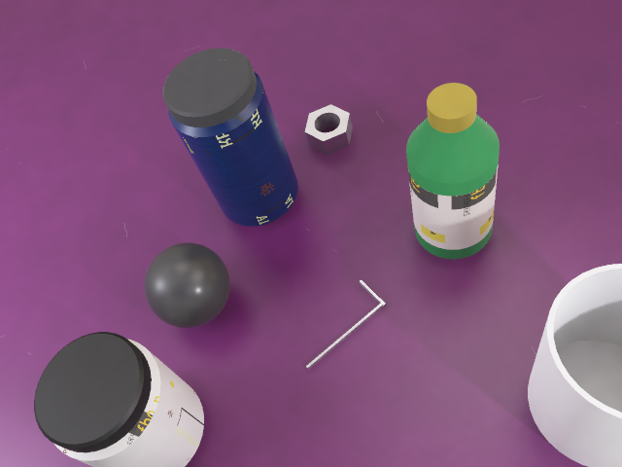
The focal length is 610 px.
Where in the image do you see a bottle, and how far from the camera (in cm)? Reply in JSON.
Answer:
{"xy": [453, 174], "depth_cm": 39.6}

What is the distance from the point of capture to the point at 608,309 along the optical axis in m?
0.383

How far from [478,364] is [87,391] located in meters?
0.264

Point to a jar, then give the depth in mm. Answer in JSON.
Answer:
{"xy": [117, 405], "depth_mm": 358}

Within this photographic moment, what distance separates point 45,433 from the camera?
1.174ft

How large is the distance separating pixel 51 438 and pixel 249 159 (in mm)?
232

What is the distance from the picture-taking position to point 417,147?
1.331 ft

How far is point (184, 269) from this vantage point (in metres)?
0.449

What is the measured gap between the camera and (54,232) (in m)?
0.583

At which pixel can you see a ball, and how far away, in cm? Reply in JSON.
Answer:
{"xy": [187, 285], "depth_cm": 44.6}

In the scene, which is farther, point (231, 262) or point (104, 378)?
point (231, 262)

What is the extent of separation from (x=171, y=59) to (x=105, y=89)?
8.2 cm

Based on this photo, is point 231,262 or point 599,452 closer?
point 599,452

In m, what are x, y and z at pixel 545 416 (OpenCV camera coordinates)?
(0.144, 0.112, 0.378)

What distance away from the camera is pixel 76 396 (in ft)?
1.201

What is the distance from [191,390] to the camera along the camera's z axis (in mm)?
450

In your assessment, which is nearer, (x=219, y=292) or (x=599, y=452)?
(x=599, y=452)

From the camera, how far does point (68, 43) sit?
74.2cm

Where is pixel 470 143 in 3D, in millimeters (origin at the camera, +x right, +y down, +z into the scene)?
(101, -57, 388)

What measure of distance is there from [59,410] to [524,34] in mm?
521
